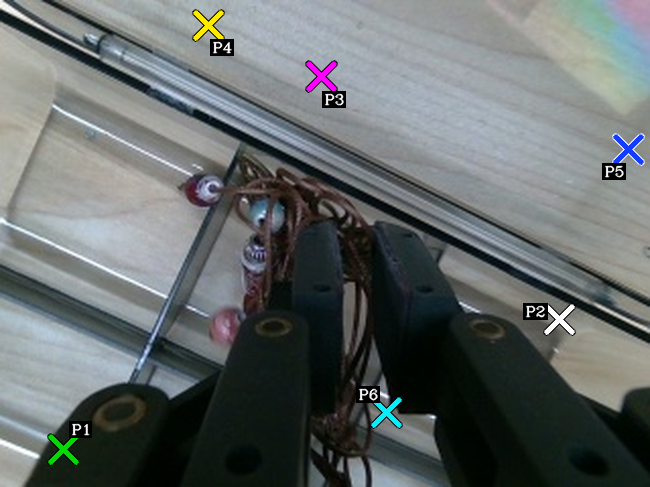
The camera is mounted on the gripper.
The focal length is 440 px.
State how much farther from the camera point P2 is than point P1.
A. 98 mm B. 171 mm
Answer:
A
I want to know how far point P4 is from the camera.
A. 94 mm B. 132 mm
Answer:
B
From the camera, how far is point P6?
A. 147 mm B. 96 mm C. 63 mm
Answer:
A
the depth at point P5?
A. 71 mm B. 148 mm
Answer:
B
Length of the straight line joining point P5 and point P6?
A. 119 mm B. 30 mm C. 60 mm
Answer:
A
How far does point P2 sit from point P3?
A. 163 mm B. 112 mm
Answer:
B
